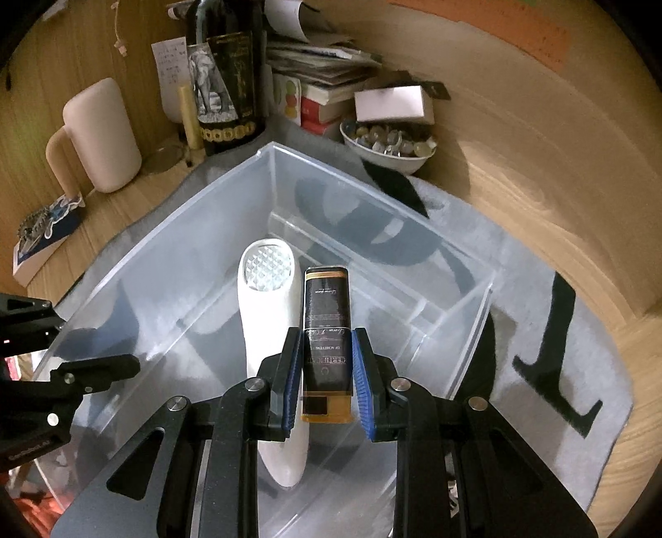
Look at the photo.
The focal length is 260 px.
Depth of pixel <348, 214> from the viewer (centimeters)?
16 centimeters

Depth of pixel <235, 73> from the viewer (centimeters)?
16 centimeters

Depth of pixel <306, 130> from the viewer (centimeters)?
24 centimeters

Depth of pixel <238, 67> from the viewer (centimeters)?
16 centimeters

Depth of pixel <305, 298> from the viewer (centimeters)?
13 centimeters

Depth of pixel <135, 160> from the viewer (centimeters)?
25 centimeters

